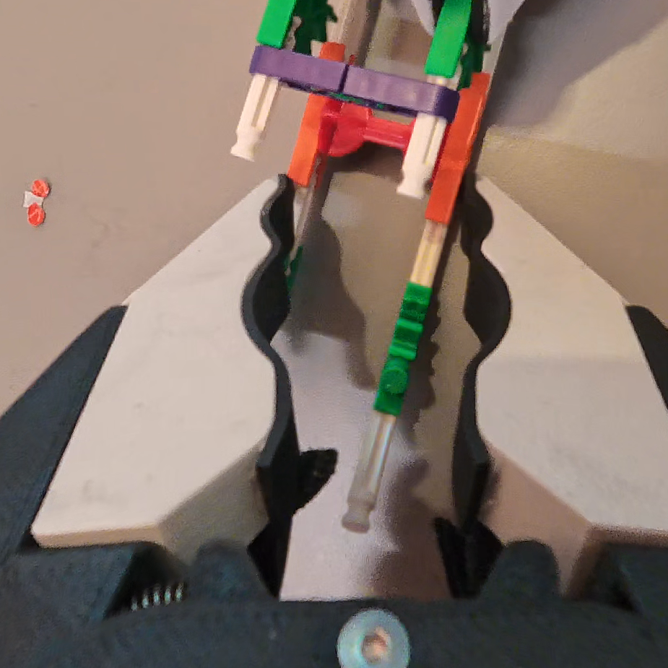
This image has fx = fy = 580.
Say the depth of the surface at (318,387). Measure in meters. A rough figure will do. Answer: 0.17 meters
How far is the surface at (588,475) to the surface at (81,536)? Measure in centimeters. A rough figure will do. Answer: 6 centimeters
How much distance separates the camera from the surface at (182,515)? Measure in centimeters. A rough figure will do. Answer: 7 centimeters
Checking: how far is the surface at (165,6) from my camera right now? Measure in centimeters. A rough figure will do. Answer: 17 centimeters
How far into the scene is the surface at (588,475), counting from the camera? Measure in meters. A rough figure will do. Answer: 0.07 meters
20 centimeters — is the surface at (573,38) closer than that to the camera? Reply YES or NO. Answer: YES
